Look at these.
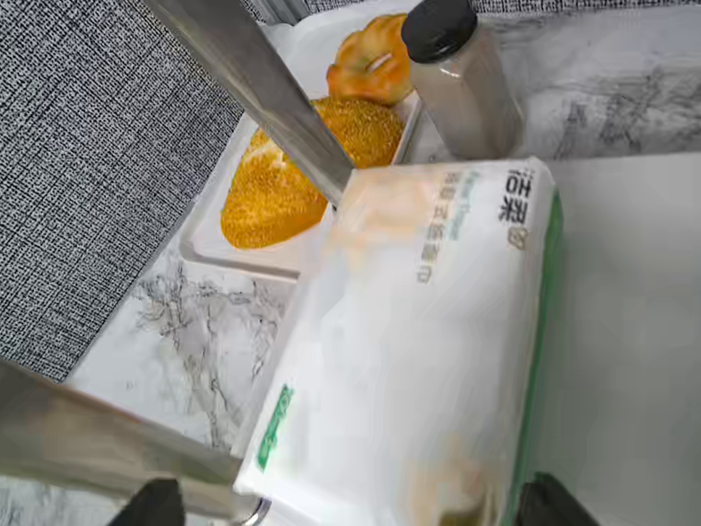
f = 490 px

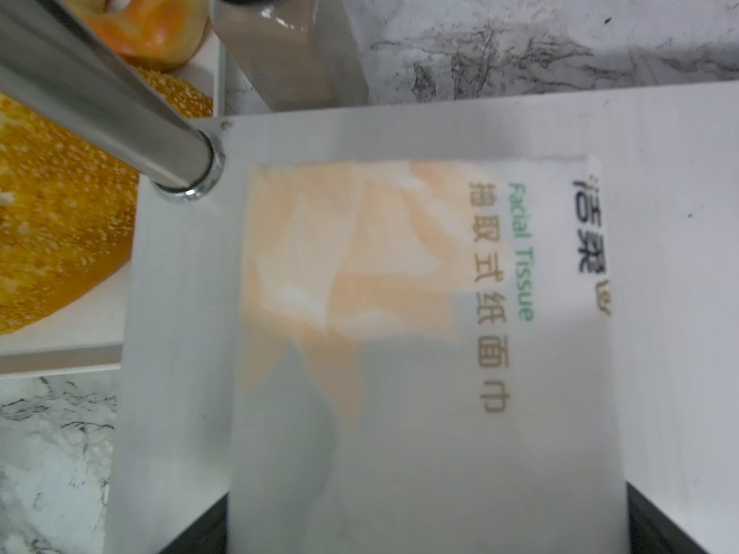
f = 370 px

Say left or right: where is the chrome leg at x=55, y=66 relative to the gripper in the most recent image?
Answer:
left
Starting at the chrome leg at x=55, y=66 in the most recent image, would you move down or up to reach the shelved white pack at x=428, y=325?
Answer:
down
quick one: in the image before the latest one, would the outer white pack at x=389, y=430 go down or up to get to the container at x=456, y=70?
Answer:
up
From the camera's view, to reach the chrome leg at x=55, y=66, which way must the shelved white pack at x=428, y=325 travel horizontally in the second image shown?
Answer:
left
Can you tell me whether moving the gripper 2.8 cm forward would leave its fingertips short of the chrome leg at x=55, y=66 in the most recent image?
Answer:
Yes.
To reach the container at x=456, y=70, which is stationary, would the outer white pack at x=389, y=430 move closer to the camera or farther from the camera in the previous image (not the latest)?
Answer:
farther
